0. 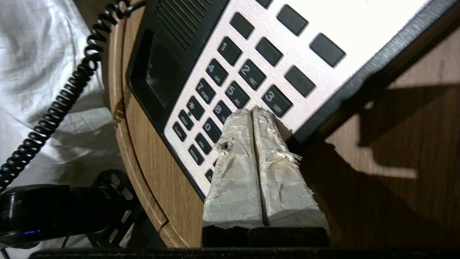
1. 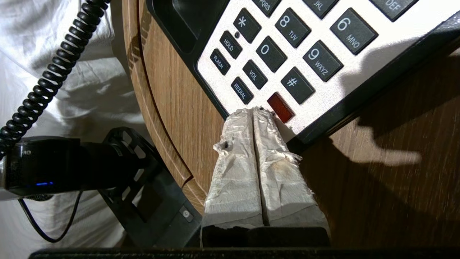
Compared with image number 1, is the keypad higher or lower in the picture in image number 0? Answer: lower
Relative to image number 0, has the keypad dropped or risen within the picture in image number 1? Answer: risen
